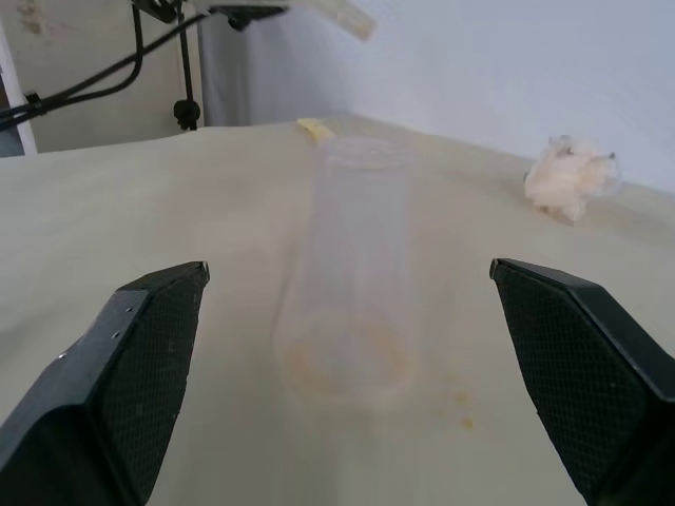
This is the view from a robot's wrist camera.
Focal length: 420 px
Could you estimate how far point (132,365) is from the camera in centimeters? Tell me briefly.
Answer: Looks like 6.3 centimeters.
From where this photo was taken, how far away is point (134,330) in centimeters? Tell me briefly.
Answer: 6.5 centimeters from the camera.
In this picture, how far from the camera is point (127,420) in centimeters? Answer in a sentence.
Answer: I'd estimate 6.2 centimeters.
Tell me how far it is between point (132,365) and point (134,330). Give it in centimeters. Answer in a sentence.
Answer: That's roughly 0.5 centimeters.
